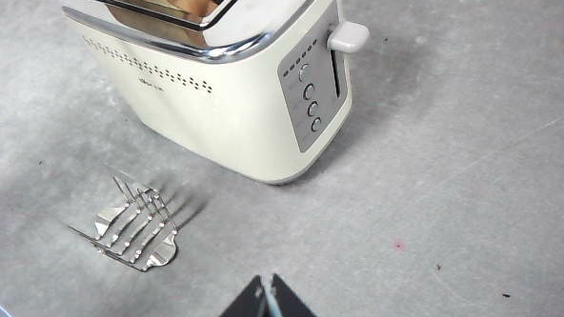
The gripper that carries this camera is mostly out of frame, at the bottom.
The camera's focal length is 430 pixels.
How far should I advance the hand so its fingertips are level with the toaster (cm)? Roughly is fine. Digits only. 22
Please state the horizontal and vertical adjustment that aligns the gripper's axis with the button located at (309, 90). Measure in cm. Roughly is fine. right by 4, up by 3
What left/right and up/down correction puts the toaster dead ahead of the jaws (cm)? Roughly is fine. left by 2, up by 4
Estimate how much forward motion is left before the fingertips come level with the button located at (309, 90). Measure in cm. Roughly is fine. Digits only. 26
